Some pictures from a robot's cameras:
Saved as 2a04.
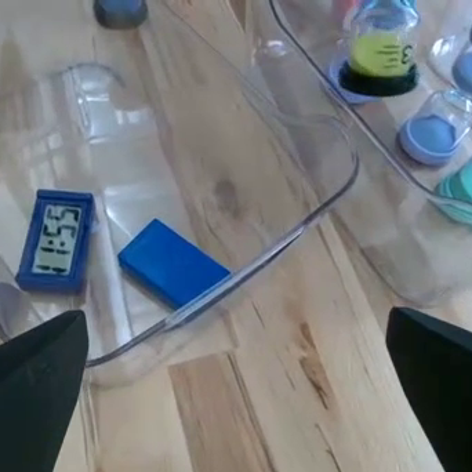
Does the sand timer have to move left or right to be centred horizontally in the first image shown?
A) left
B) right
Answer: A
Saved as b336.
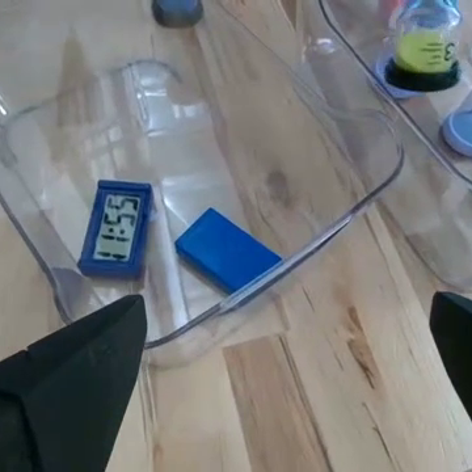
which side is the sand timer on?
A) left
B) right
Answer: B
